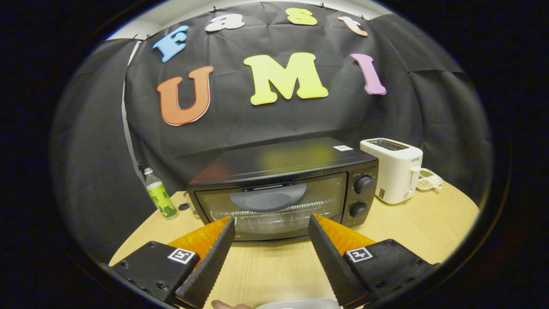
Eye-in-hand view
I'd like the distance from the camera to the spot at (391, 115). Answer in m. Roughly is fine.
about 0.62 meters

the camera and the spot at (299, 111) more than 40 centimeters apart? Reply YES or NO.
YES

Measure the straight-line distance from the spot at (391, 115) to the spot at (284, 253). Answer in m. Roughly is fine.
about 0.87 meters

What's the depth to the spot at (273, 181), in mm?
about 208 millimeters

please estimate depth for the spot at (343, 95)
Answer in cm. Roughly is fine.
about 59 centimeters

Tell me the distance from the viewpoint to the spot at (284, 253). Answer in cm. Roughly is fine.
about 24 centimeters

